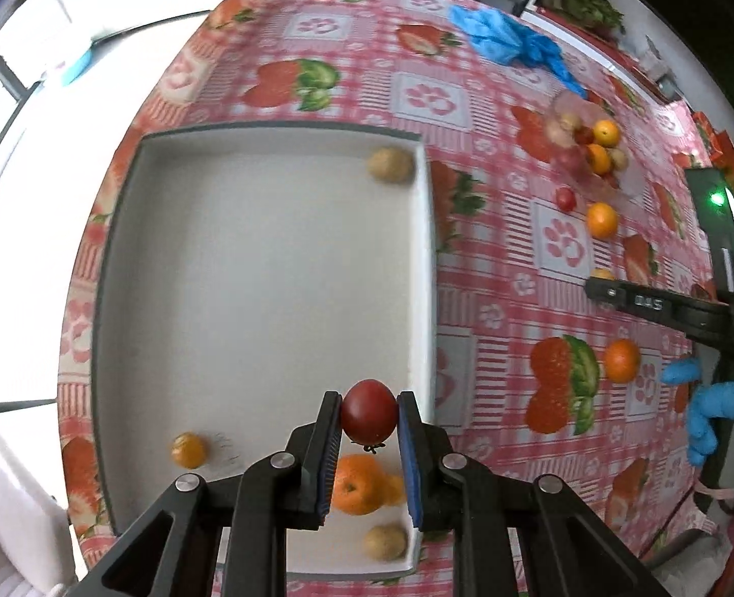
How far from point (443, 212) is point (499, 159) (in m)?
0.089

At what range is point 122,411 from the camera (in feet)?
0.543

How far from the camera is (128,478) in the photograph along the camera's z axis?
6.12 inches

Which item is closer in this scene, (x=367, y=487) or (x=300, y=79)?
(x=367, y=487)

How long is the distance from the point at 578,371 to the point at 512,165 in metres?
0.193

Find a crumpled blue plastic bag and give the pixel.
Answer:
[514, 38]

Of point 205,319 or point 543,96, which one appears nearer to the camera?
point 205,319

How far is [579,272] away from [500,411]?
147mm

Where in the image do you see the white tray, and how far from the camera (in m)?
(265, 288), 0.200 m

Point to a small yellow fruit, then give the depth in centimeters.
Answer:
[190, 450], 15.6 centimeters

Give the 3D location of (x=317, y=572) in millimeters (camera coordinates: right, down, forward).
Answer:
(-32, 172, 141)

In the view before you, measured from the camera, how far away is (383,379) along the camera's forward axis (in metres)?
0.199

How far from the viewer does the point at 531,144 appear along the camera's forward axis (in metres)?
0.261

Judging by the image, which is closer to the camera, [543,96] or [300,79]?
[300,79]

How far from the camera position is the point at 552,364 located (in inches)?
8.59

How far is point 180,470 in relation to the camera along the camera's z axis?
0.167m

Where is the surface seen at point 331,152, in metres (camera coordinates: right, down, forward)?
(-0.027, -0.111, 0.219)

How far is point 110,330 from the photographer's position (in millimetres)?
164

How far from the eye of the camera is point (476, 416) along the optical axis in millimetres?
204

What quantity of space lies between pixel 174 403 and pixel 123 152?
200 millimetres

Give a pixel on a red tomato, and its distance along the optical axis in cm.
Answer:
(369, 408), 10.5 cm
